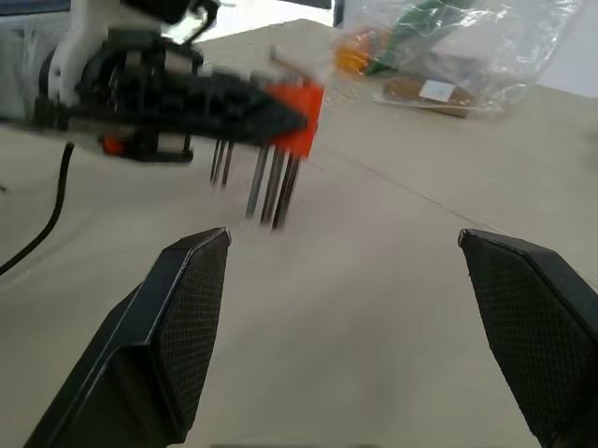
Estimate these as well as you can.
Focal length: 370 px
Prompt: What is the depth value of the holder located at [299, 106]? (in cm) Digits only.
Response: 16.7

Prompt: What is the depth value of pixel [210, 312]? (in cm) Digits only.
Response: 8.4

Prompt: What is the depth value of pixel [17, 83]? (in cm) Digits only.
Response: 18.2

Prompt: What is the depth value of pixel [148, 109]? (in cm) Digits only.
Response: 16.2

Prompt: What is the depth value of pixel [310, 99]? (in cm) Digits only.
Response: 17.1

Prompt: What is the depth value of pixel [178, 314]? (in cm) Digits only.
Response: 6.6

